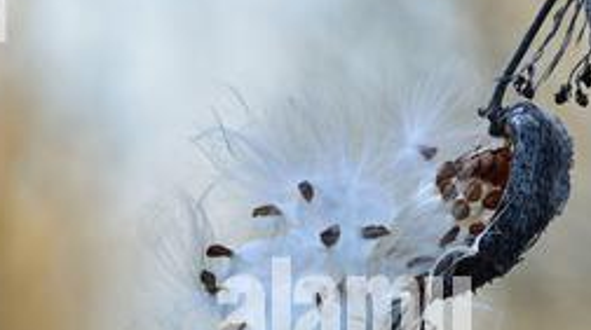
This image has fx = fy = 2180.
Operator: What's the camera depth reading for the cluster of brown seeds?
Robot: 64.1 centimeters
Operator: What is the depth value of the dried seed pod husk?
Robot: 61.6 centimeters
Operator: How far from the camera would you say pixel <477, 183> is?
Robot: 64.2 centimeters
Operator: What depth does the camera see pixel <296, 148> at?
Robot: 66.6 centimeters
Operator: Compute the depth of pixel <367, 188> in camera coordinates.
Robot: 65.6 centimeters
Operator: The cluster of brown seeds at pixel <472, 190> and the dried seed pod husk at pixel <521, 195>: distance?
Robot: 2.8 centimeters
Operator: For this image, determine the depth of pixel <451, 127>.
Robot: 67.1 centimeters
